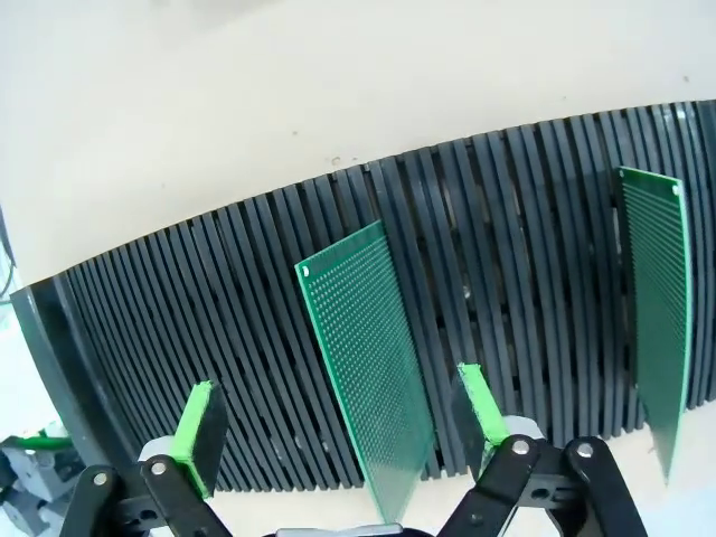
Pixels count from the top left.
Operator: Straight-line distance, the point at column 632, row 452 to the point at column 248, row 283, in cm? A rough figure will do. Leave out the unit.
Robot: 27
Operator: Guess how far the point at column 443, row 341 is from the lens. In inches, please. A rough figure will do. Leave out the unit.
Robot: 8
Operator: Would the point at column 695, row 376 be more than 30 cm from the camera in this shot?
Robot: no
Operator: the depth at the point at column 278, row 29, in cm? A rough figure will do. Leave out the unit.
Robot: 19
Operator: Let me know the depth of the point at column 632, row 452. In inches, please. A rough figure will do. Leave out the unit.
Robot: 8
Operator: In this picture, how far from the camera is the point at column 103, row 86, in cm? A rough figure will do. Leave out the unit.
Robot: 21
